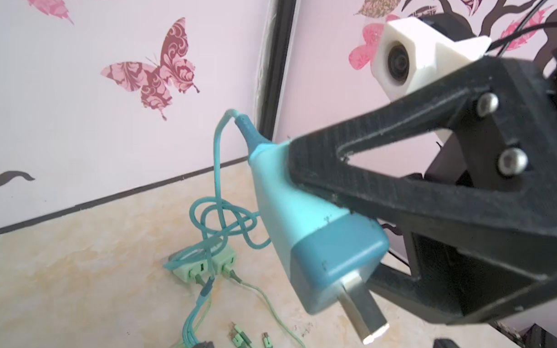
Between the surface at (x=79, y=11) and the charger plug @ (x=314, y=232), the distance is 23 inches.
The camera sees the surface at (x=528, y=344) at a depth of 19 inches.
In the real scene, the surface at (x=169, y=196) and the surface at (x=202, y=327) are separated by 11 inches, point to point.
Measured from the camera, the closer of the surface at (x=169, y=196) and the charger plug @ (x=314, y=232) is the charger plug @ (x=314, y=232).
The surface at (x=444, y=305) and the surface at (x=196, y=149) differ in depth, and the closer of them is the surface at (x=444, y=305).
